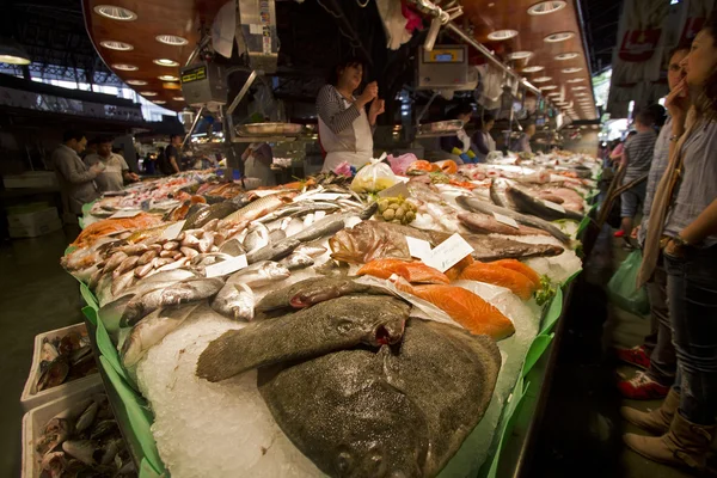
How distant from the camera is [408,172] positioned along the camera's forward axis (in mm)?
4445

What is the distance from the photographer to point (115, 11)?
4598 mm

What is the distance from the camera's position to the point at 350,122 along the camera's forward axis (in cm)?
393

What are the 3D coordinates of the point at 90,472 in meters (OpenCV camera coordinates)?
(-1.51, 1.31, 2.02)

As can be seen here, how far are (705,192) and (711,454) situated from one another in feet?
6.25

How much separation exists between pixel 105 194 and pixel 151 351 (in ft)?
19.6

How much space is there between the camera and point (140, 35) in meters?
5.47

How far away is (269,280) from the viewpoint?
1716mm

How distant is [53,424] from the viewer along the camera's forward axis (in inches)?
84.6

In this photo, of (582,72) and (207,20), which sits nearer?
(207,20)

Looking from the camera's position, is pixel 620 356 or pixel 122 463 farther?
pixel 620 356

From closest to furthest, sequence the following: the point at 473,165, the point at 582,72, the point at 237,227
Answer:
the point at 237,227 → the point at 473,165 → the point at 582,72

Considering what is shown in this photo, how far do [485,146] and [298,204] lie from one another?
7.20 m

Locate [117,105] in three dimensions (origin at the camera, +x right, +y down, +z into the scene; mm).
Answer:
(-12283, -6797, 18375)

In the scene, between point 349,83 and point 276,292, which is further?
point 349,83

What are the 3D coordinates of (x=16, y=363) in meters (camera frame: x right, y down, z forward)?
(-3.51, 1.28, 3.69)

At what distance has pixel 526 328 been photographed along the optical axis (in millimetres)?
1475

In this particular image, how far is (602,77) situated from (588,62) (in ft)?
102

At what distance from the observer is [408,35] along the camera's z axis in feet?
15.2

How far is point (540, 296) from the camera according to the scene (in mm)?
1653

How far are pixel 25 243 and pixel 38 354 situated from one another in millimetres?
8578

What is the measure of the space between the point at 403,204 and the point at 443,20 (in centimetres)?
216

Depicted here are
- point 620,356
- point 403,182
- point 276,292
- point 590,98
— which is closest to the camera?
point 276,292
